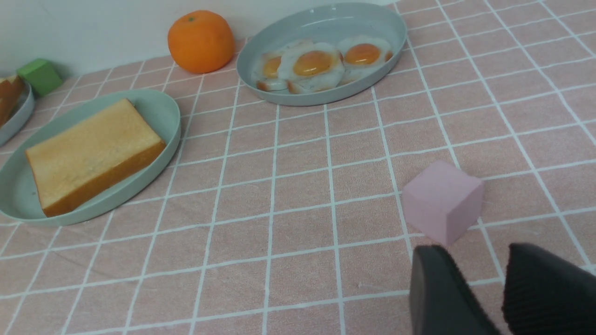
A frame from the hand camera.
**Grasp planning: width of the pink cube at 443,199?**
~5.1 centimeters.

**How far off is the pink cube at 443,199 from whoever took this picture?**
~25.7 centimeters.

